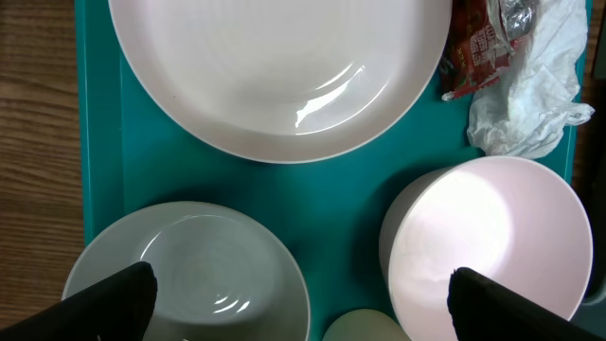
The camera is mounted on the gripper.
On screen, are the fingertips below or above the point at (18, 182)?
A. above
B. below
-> B
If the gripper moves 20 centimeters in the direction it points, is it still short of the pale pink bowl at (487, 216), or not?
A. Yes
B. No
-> B
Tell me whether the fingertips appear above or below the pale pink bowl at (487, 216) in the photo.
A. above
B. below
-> B
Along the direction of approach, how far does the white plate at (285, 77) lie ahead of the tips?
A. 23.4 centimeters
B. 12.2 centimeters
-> B
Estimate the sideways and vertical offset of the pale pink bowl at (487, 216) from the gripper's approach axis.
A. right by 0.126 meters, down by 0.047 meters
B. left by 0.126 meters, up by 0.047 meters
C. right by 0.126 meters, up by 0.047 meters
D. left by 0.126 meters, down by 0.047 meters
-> A
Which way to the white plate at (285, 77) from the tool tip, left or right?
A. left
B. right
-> A
